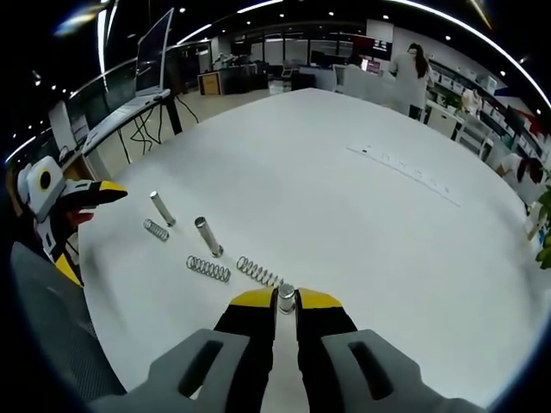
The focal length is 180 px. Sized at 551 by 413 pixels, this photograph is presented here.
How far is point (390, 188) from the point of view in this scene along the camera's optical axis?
28.2 centimetres

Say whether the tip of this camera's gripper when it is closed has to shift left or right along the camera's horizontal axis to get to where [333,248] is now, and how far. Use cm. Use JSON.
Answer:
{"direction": "right", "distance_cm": 5.7}

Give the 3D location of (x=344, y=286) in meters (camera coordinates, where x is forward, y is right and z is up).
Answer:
(0.174, 0.066, -0.082)

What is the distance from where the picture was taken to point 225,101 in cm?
333.3

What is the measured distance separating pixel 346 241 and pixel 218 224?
0.167 meters

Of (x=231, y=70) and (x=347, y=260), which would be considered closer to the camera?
(x=347, y=260)

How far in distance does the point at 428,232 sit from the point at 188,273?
339 millimetres

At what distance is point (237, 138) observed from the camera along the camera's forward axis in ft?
1.323

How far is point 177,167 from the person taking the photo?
1.093 ft

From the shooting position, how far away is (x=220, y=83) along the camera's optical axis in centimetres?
369.8

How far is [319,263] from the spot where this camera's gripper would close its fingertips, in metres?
0.078

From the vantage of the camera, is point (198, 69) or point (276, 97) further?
point (198, 69)

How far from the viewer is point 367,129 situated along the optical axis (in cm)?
46.1

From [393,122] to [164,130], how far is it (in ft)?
10.658

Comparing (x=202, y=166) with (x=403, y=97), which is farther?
(x=403, y=97)

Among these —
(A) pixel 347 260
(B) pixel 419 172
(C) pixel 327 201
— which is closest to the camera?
(A) pixel 347 260

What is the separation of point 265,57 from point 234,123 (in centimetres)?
567.0

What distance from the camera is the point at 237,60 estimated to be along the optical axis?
3685 mm

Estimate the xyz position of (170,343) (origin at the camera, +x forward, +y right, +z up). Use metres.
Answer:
(0.124, -0.118, -0.139)

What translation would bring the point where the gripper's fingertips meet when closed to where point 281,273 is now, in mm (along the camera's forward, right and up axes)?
(62, -6, -6)

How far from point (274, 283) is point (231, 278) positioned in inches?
1.86

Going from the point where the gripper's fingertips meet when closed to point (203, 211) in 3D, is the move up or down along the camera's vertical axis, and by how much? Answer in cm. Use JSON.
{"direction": "up", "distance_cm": 6.1}

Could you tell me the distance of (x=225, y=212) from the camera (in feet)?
0.810

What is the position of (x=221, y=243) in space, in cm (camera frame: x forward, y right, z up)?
(21.2, -7.5, -4.1)

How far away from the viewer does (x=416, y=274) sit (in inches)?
6.84

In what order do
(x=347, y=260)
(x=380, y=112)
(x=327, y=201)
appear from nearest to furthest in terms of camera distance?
(x=347, y=260), (x=327, y=201), (x=380, y=112)

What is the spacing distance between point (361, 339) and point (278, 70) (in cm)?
582.5
